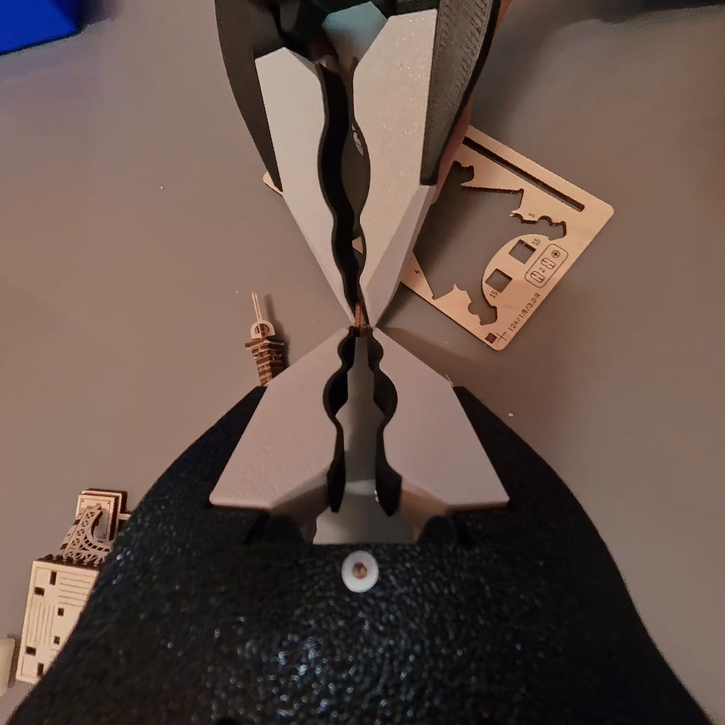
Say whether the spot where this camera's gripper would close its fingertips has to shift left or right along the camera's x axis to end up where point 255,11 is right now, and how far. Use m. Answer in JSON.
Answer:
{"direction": "left", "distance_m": 0.034}

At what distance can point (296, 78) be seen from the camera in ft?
0.335

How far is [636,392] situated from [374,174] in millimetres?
151

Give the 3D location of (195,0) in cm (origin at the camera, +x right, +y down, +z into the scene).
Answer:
(-11.1, -24.2, 20.3)

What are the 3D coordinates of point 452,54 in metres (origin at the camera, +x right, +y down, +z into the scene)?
(0.025, -0.084, 0.083)

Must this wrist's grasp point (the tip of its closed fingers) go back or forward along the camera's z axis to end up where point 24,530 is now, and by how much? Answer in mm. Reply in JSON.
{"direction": "forward", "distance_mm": 22}

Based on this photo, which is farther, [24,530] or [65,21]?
[65,21]

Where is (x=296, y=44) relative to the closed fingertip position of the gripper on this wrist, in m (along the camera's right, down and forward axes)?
(-0.023, -0.095, -0.048)

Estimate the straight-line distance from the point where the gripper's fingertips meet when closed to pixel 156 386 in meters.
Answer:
0.124

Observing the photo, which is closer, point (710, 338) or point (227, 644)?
point (227, 644)

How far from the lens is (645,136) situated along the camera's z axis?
15.4 centimetres

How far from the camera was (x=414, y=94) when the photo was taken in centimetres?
9.1

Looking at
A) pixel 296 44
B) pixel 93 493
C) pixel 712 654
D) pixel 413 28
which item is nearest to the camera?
pixel 413 28

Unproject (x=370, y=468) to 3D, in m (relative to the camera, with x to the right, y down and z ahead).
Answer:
(0.004, 0.054, 0.154)

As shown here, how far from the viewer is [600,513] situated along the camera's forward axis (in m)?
0.138

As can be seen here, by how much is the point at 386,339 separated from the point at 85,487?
0.193 meters

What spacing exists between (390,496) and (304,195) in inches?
4.46

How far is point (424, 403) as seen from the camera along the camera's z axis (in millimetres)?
91

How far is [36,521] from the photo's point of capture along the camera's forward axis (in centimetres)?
17.5

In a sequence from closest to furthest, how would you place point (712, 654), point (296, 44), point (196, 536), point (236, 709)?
1. point (236, 709)
2. point (196, 536)
3. point (296, 44)
4. point (712, 654)

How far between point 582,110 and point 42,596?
344mm

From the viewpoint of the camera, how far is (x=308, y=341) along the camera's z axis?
0.166m

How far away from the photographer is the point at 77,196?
198 mm

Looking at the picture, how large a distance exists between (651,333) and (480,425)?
0.124m

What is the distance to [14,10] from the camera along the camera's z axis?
195mm

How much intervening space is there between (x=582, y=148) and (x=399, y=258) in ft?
0.413

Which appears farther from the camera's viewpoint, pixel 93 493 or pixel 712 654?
pixel 93 493
